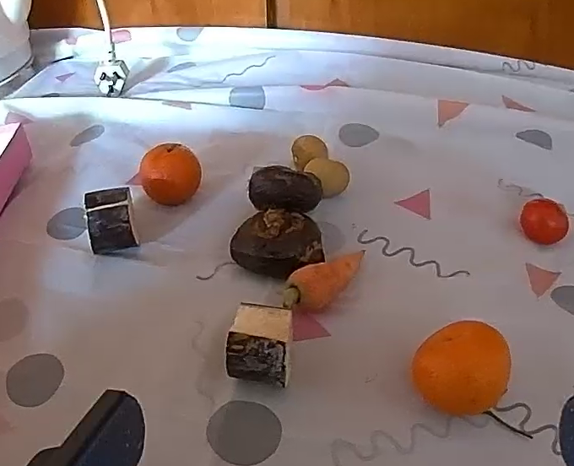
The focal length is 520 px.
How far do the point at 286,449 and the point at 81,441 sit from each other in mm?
121

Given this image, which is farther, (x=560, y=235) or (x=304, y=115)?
(x=304, y=115)

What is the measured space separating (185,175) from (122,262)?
0.220 feet

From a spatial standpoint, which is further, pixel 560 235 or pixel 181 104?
pixel 181 104

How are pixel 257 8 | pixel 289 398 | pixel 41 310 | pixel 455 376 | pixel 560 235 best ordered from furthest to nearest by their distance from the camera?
1. pixel 257 8
2. pixel 560 235
3. pixel 41 310
4. pixel 289 398
5. pixel 455 376

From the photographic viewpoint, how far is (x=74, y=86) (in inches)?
19.45

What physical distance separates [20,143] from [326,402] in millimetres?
300

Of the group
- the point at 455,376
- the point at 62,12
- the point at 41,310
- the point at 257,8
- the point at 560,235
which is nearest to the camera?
the point at 455,376

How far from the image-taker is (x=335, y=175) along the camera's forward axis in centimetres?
32.3

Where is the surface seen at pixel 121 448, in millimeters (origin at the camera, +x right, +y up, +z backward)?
(-36, -46, -101)

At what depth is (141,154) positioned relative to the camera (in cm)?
37.5

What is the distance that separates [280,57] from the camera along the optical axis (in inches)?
19.22

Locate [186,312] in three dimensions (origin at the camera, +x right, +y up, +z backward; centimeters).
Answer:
(-5.1, -3.9, -25.3)

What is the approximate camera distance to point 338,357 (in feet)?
0.756

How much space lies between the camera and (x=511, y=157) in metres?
0.357

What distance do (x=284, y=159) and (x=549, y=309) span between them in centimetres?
20.6

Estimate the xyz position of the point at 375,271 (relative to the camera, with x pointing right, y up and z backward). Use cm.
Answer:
(4.7, -2.1, -27.7)

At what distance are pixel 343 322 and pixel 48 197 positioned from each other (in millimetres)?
222

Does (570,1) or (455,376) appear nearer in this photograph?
(455,376)

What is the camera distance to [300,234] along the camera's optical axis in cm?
26.8

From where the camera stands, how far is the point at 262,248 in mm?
262

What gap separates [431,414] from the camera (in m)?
0.204

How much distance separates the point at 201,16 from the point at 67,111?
0.198 metres
